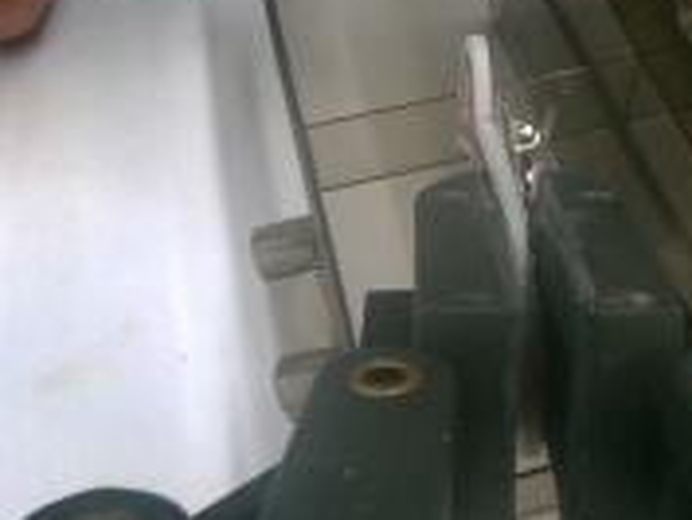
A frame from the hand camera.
deeper object, the spot at pixel <650, 338> vs the spot at pixel <95, 256> - the spot at pixel <95, 256>
camera-nearest of the spot at pixel <392, 400> and the spot at pixel <240, 392> - the spot at pixel <392, 400>
depth to the spot at pixel <84, 130> - 22.7 cm
d(the spot at pixel <650, 338>, the spot at pixel <60, 5>) - 22.6 cm
lens-to-spot at pixel <60, 5> distance - 25.5 cm
measured depth of the spot at pixel <99, 365> - 18.7 cm
